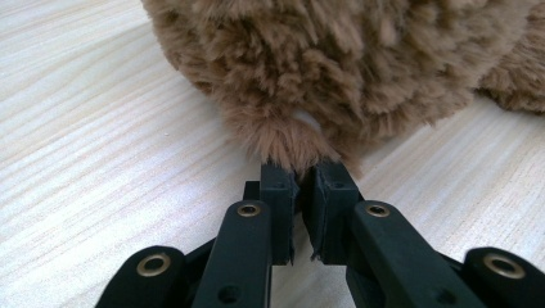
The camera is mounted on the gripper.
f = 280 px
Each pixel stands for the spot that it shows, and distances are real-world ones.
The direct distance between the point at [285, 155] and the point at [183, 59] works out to 4.7 cm.
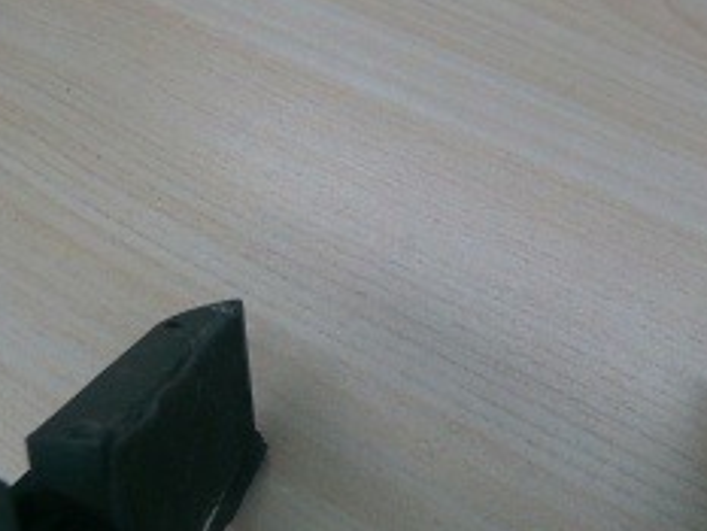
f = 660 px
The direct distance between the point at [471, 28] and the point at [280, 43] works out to 4.3 cm.
